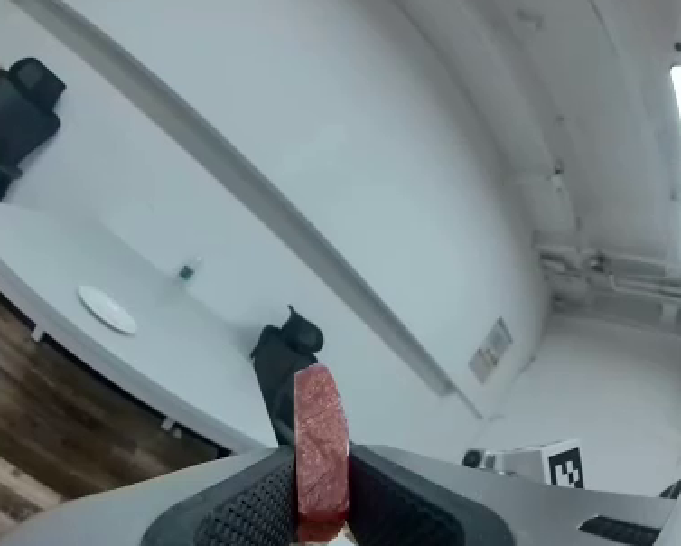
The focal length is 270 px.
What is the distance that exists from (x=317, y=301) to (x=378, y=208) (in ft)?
2.189

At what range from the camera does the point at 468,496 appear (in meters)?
0.056

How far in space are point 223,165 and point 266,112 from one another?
0.353 meters

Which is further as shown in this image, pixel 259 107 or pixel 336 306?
pixel 336 306

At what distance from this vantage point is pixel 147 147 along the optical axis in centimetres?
118.0

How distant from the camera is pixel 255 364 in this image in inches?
42.29

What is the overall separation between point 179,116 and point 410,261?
5.208 feet

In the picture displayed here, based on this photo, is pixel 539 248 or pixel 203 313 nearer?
pixel 203 313

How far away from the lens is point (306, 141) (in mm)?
1407

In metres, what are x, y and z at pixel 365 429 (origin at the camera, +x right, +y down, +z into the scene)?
(0.220, 1.228, 1.939)

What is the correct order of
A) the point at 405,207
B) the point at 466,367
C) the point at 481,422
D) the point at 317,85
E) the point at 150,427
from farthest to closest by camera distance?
the point at 481,422 → the point at 466,367 → the point at 405,207 → the point at 317,85 → the point at 150,427

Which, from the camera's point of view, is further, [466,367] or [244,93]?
[466,367]

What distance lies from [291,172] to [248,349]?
934mm

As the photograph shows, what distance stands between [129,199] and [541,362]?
3.774 metres

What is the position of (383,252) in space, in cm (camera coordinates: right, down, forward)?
(26.4, -12.8, 167.3)

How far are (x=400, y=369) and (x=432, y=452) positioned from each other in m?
1.207

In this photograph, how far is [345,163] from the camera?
1516 millimetres

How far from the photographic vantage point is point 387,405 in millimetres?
2008

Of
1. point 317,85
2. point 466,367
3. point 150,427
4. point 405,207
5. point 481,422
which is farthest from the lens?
point 481,422

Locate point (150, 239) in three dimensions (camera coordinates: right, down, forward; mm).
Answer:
(-967, -201, 1227)

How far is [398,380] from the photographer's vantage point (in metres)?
2.024

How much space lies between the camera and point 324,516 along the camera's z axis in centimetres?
7.4

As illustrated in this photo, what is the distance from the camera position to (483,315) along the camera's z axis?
218.2 cm
